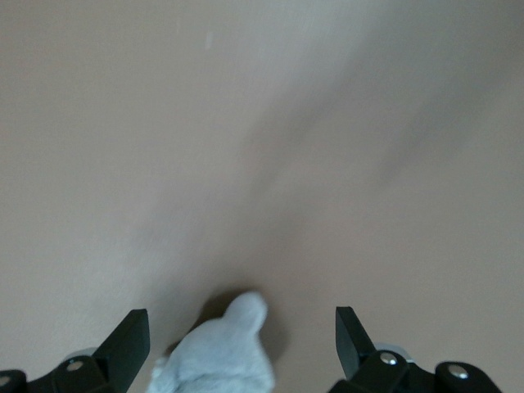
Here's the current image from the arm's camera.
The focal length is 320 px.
Looking down the gripper's axis, the fingertips are behind the small grey plush toy by 7.3 cm.
To grasp the small grey plush toy, the jaws have to slide left.
